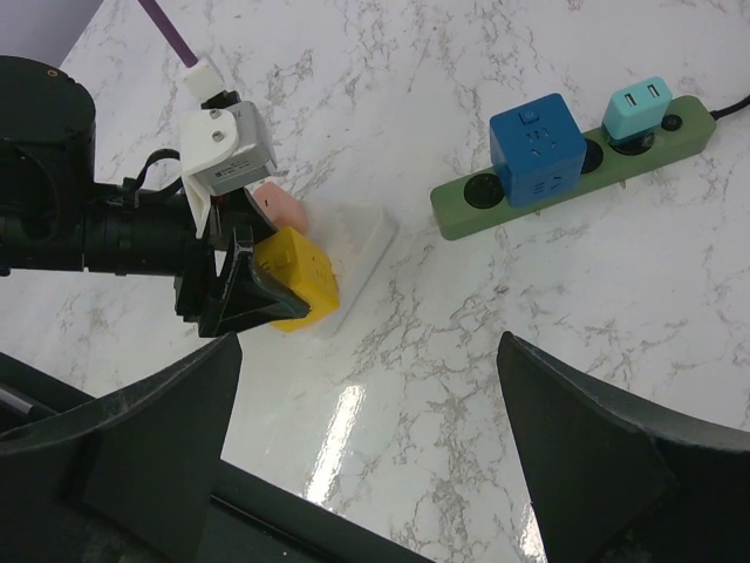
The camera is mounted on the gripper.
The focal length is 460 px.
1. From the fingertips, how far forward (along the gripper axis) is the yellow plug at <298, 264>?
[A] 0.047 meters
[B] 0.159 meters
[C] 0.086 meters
B
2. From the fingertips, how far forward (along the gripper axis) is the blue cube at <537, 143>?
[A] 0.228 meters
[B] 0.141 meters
A
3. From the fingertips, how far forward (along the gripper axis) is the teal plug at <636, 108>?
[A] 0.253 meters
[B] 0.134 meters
A
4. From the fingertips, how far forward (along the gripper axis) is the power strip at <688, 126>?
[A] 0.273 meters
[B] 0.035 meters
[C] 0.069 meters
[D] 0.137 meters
A
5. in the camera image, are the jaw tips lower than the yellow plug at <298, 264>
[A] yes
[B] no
A
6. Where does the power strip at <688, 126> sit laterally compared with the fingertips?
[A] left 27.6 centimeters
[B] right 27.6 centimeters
B
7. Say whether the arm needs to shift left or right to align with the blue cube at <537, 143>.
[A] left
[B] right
B
